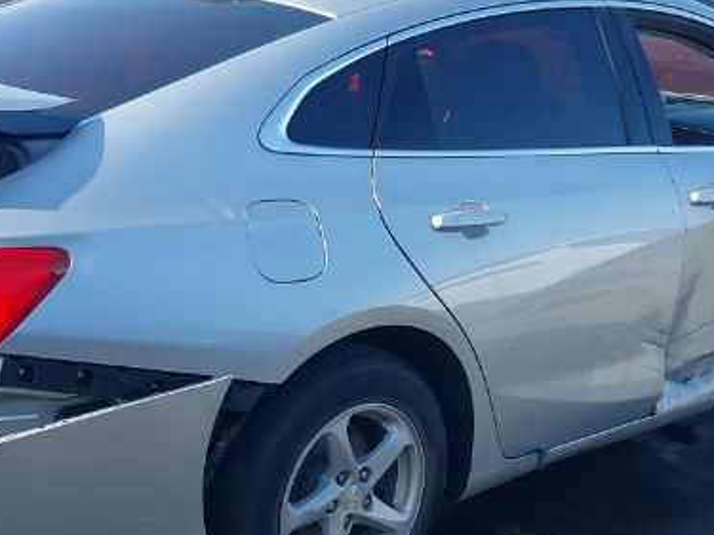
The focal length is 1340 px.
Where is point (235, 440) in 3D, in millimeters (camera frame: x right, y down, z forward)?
(-283, 403, 3096)

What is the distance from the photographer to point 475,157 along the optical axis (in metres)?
3.66

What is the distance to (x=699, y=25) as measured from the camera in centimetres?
452

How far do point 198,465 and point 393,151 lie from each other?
0.99 m

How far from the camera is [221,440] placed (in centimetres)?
308

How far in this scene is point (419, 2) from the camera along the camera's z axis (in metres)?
3.73

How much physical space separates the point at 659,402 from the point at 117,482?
2040mm

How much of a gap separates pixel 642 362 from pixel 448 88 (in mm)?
1080

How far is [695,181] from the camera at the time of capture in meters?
4.23

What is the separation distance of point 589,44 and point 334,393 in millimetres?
1548

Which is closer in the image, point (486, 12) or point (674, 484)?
point (486, 12)

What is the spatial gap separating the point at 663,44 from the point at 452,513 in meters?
1.85

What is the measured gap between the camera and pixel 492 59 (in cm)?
386

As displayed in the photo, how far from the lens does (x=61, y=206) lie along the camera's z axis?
2.82 metres

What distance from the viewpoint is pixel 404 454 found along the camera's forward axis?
3535mm

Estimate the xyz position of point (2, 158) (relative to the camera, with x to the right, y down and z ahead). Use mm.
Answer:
(-774, -236, 2933)

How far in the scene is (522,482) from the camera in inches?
181

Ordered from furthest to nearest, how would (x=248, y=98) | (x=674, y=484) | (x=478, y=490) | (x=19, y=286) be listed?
(x=674, y=484)
(x=478, y=490)
(x=248, y=98)
(x=19, y=286)

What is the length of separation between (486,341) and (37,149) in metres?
1.30

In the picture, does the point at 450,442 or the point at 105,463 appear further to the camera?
the point at 450,442

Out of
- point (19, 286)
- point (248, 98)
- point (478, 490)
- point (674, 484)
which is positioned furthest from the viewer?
point (674, 484)

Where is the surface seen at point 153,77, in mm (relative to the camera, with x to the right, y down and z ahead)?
(-500, -466, 3314)
